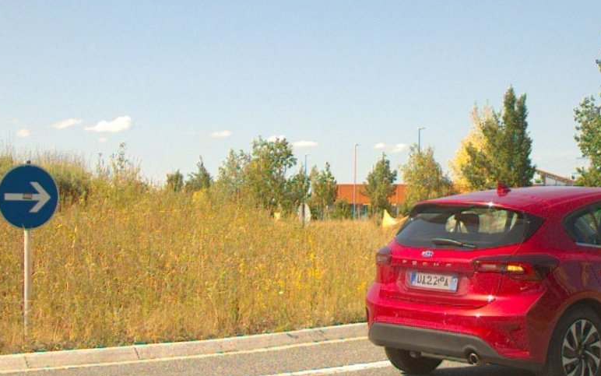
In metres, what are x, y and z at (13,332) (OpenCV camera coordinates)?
(-2.61, 1.25, 11.46)

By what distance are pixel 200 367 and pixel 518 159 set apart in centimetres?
4923

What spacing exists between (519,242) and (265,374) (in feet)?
7.97

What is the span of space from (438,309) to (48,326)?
167 inches

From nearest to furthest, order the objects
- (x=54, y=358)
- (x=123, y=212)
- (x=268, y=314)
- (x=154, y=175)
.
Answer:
1. (x=54, y=358)
2. (x=268, y=314)
3. (x=123, y=212)
4. (x=154, y=175)

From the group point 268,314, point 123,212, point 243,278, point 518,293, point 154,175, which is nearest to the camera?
point 518,293

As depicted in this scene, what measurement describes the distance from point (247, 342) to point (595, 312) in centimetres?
380

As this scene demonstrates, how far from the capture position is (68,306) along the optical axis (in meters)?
11.8

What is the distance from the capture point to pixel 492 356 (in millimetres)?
8426

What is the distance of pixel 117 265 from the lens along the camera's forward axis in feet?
47.9

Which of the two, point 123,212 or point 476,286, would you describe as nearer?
point 476,286

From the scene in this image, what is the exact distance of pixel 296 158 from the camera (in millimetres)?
75586

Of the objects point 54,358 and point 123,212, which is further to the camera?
point 123,212

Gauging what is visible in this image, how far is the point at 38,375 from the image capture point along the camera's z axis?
9.82 metres

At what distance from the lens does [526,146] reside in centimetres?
5862

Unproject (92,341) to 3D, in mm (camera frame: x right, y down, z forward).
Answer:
(-1867, 1312, 11318)

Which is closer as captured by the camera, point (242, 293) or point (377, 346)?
point (377, 346)

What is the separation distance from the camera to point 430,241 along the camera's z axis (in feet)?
29.1

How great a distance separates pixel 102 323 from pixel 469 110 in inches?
2614

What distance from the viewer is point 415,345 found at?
8.74 metres

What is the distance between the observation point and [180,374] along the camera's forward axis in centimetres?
980

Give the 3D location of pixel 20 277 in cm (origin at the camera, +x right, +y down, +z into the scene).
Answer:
(-305, 93, 1375)

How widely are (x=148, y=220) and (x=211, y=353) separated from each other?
7123mm
